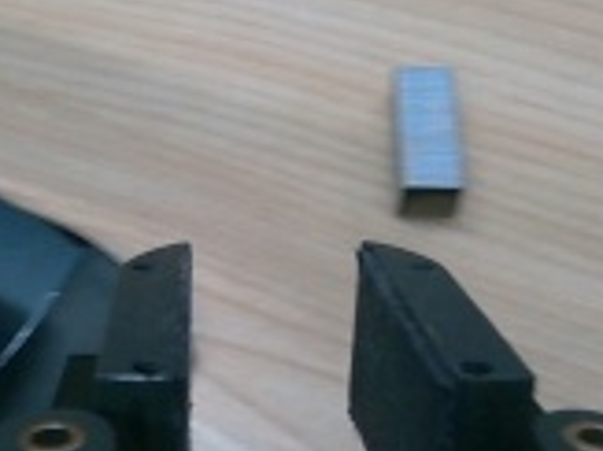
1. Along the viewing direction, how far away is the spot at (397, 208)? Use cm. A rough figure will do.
17
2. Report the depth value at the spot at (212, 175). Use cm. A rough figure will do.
18
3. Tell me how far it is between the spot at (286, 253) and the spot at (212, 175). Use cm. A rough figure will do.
3
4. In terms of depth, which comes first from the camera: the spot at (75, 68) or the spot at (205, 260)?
spot at (205, 260)
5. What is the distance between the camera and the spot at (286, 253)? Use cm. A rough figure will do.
17
